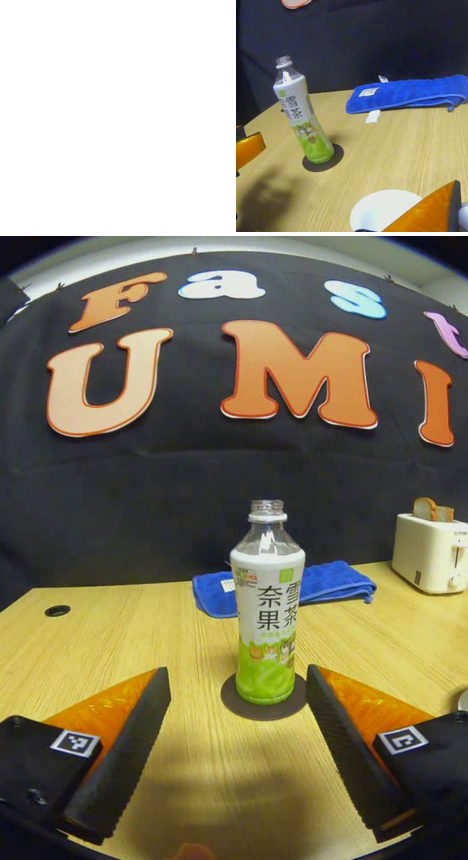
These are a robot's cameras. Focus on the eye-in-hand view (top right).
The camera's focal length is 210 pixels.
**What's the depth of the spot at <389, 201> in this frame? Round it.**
~21 centimetres

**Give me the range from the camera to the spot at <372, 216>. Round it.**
~21 centimetres

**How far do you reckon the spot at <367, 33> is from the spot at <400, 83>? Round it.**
~22 centimetres

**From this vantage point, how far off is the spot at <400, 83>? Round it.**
~64 centimetres

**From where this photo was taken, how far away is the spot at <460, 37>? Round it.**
~54 centimetres

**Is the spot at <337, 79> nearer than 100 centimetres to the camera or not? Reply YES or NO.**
YES

